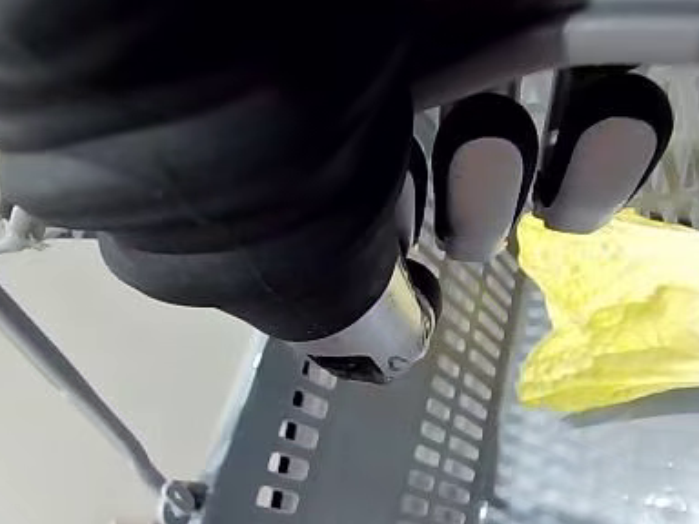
Q1. What's the depth of point column 110, row 246 in this frame (mm)? Roughly is fine.
A1. 71 millimetres

Q2. Estimate the camera's range to point column 395, row 279. Measure in mm. Roughly is fine.
A2. 89 millimetres

Q3. Compare the depth of point column 545, row 153 and point column 499, row 523; which is closer to the camera?
A3. point column 545, row 153

Q4. How distant is point column 395, row 366 from point column 395, row 279 (mm)? Roughly is fine.
A4. 29 millimetres

Q5. What's the camera depth reading for point column 532, row 488 (mm)? Roughly is fine.
A5. 292 millimetres

Q6. Find the depth of point column 395, row 366. Measure in mm. Roughly is fine.
A6. 111 millimetres

